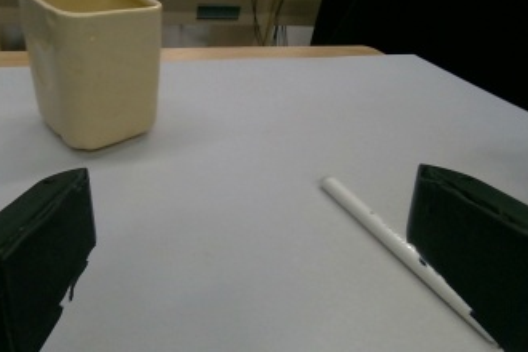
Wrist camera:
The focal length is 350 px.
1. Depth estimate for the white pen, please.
236mm
